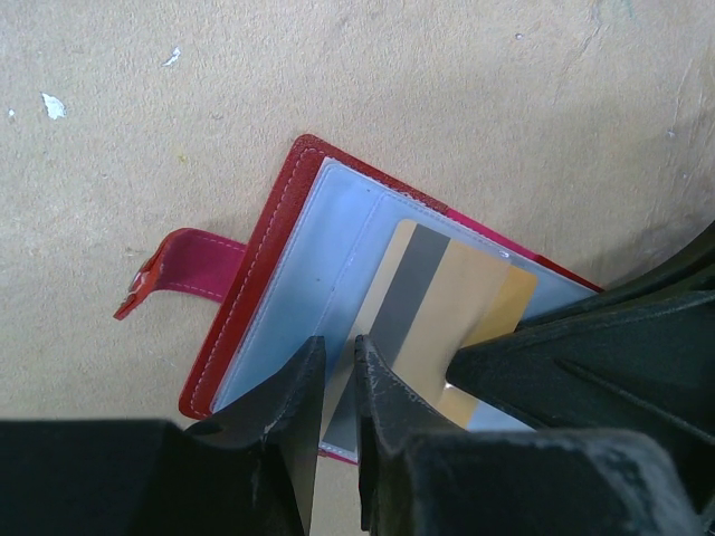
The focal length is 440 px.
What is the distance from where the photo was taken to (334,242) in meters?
0.144

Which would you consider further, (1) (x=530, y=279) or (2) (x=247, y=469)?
(1) (x=530, y=279)

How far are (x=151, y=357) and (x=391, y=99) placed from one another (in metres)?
0.119

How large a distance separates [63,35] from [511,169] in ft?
0.489

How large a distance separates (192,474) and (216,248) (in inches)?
4.35

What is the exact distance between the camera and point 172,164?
0.135 metres

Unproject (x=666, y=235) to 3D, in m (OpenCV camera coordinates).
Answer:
(0.131, -0.016, 0.186)

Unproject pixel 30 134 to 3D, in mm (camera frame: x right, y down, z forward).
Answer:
(-96, -40, 124)

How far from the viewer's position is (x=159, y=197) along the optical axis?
135mm

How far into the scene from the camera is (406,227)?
146 mm

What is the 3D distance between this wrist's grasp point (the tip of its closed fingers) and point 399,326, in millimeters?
22

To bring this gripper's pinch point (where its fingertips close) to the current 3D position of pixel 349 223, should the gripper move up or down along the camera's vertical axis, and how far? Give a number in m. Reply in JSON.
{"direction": "up", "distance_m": 0.041}

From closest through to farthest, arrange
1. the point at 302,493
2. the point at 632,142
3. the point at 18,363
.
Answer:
the point at 302,493, the point at 18,363, the point at 632,142

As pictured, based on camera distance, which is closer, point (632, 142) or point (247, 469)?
point (247, 469)

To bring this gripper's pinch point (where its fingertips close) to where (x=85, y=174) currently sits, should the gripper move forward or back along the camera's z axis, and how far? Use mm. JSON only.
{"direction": "back", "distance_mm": 19}

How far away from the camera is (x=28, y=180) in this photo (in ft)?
0.414

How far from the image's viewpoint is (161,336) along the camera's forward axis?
0.471ft

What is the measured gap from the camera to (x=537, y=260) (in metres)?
0.173

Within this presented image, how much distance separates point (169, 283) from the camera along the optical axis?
13.9 cm

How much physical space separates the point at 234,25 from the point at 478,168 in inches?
3.71

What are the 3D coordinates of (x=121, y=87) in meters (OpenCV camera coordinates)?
(-0.072, -0.055, 0.127)

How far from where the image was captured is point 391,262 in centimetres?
14.8

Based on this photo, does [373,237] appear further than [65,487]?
Yes

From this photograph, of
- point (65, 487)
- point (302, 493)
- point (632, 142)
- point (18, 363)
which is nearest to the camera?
point (65, 487)

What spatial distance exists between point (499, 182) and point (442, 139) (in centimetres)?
2.8

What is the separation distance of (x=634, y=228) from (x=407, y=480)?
185 mm

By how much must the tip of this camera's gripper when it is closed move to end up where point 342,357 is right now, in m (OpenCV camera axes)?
(0.001, 0.005, 0.004)
